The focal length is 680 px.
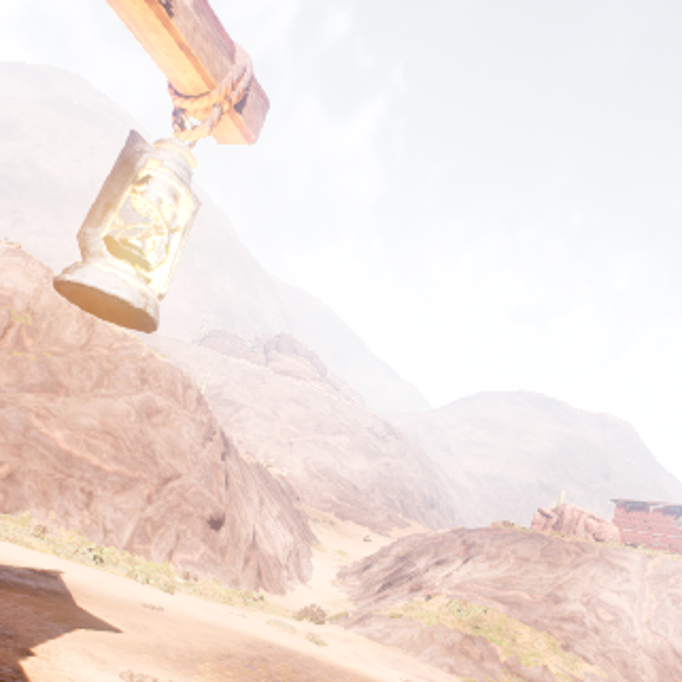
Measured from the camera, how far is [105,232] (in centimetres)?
148

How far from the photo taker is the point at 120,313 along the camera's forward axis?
5.31 feet

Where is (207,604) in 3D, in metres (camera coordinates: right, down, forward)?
(-4.16, 8.29, 20.43)

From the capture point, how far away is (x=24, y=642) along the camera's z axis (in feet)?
27.2

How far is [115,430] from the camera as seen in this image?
29.1 meters

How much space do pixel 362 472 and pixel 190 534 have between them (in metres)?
37.6

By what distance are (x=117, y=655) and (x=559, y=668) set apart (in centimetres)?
1820

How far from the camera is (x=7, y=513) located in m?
23.1

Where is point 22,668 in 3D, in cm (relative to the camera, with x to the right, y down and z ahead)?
(-349, 361, 713)

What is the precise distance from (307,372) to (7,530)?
179 ft

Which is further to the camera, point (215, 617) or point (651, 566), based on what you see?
point (651, 566)

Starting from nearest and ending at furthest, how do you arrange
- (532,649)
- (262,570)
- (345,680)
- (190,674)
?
(190,674) < (345,680) < (532,649) < (262,570)

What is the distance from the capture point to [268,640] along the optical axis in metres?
16.7

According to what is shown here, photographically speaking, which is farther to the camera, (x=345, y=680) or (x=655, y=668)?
(x=655, y=668)

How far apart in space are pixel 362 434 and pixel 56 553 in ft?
163

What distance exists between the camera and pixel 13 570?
45.8ft

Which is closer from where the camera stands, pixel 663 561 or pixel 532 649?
pixel 532 649

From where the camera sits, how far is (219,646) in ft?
42.7

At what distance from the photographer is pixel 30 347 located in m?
31.1

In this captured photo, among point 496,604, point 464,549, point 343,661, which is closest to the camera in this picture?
point 343,661

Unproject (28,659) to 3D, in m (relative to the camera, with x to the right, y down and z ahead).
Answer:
(-3.62, 3.73, 7.56)

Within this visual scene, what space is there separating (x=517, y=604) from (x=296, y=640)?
12903 millimetres

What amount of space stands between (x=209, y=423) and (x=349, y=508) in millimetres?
28062
